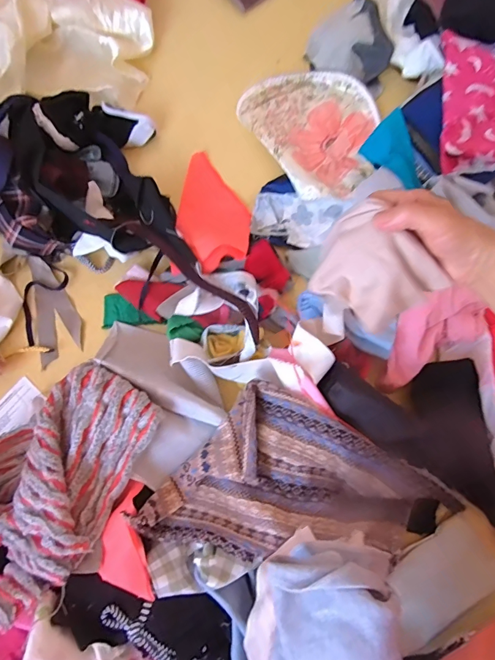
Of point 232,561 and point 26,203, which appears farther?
point 26,203

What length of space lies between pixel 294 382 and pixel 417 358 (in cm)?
17.6

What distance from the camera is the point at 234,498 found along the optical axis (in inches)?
19.05

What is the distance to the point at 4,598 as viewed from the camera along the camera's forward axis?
1.460ft

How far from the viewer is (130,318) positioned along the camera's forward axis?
0.606 metres

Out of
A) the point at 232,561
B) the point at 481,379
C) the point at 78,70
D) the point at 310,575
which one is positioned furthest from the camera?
the point at 78,70

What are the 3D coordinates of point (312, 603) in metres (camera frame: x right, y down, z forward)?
(0.050, 0.213, 0.309)

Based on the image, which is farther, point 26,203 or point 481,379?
point 26,203

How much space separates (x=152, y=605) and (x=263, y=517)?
0.533 feet

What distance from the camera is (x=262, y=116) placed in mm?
665

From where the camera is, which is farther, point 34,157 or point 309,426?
point 34,157

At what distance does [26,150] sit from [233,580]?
0.614 m

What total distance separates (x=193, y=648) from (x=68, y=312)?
472 millimetres

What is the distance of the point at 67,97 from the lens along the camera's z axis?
0.632m

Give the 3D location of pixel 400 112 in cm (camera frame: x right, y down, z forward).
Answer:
(22.1, -31.5, 57.3)

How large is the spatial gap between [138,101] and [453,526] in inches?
32.44

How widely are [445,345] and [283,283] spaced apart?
0.808ft

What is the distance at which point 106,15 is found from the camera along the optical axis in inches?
26.87

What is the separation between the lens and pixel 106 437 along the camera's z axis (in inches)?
19.41

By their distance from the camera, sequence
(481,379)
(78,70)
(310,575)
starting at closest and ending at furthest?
(310,575)
(481,379)
(78,70)

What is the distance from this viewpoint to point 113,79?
68.3cm

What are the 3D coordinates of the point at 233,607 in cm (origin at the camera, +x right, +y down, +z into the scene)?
(-1.6, 31.0, 44.3)

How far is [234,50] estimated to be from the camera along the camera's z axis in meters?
0.713
